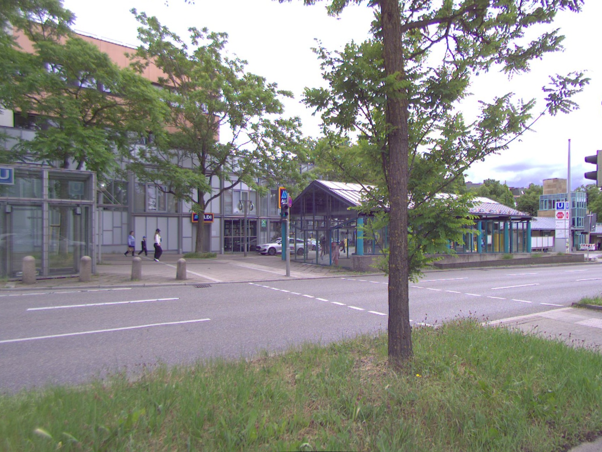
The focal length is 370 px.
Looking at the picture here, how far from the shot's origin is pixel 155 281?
40.8 ft

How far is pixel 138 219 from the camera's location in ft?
90.2

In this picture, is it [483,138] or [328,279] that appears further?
[328,279]

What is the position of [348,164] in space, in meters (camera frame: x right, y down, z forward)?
(0.47, -0.58, 3.63)

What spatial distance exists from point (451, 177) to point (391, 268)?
957 millimetres

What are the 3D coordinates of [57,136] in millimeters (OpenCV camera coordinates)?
(-9032, -3171, 14318)

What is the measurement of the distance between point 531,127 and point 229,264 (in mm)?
16686

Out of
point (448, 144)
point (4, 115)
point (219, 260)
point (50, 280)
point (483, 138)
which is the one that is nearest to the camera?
point (483, 138)

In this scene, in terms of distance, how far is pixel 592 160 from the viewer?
587cm

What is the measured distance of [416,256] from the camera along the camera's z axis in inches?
145

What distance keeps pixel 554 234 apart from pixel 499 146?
34032 mm

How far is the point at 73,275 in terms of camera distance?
12.8 meters

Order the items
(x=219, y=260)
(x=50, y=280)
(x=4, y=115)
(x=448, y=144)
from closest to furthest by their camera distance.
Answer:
(x=448, y=144) < (x=50, y=280) < (x=219, y=260) < (x=4, y=115)

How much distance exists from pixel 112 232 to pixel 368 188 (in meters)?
26.1

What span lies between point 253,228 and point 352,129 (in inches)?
1155

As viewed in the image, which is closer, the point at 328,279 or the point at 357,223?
the point at 357,223

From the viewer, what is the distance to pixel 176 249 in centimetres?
2900

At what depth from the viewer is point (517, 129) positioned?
319 cm

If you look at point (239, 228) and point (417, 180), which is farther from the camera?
point (239, 228)

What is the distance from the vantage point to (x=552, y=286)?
11.2 metres

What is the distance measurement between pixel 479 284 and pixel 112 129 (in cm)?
1720

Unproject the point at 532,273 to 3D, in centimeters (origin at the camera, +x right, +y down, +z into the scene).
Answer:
(1056, 207, 1634)

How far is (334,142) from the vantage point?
12.0 feet
